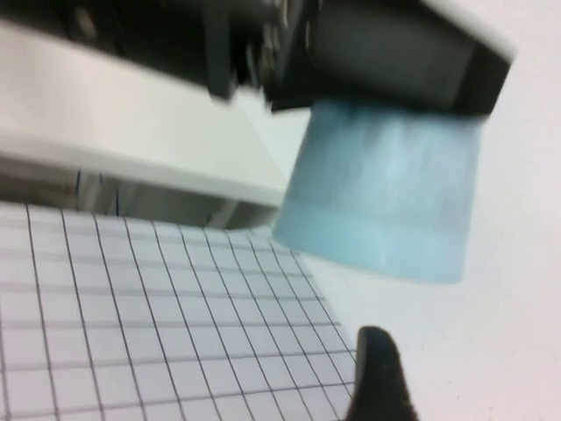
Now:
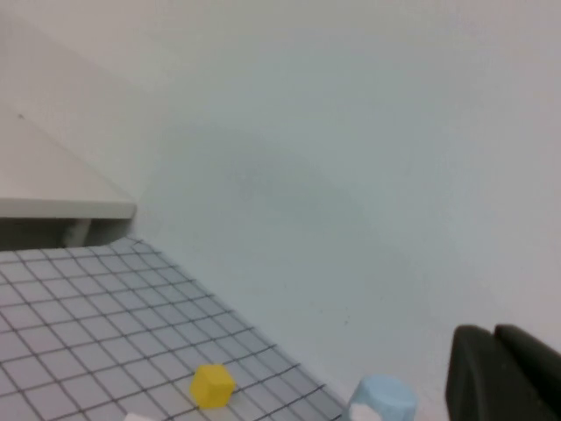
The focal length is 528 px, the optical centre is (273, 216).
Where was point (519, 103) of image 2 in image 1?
out of view
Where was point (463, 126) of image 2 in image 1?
out of view
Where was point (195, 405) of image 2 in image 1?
out of view
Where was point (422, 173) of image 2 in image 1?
out of view
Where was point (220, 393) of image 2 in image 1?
out of view
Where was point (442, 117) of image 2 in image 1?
out of view
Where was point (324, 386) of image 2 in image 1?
out of view
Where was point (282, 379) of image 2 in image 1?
out of view
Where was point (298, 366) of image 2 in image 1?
out of view
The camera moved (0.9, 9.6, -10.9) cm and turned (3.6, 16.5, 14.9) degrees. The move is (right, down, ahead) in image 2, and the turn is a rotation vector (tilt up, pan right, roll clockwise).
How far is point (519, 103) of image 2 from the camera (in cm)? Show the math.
Same point in image 1: out of view, so can't triangulate
Estimated depth ≈ 52.8 cm
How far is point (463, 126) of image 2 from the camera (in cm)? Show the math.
Same point in image 1: out of view, so can't triangulate
Estimated depth ≈ 56.0 cm
